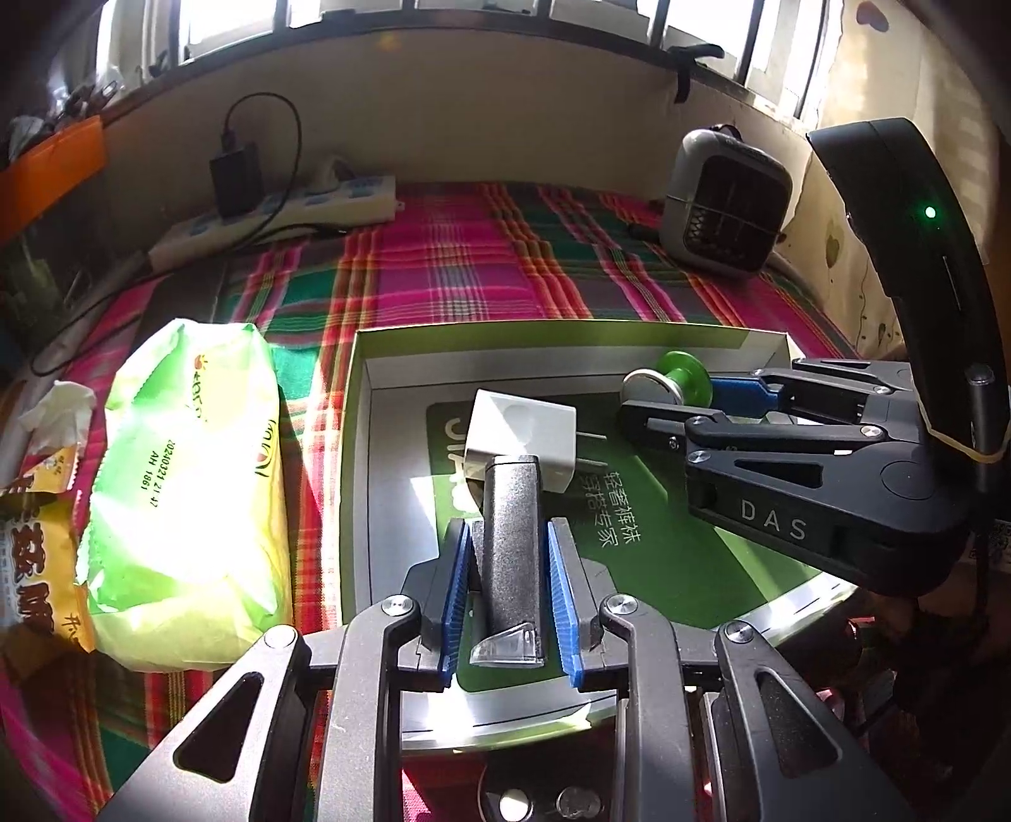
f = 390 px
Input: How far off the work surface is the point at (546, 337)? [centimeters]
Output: 2.8
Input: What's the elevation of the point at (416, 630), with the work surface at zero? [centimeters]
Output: 4.7
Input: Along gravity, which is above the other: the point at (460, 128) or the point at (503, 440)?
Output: point at (460, 128)
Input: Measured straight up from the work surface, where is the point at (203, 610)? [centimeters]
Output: 4.4
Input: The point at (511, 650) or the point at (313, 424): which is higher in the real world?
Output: point at (511, 650)
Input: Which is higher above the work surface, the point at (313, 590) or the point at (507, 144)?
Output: point at (507, 144)
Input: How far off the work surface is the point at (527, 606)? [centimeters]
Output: 2.9
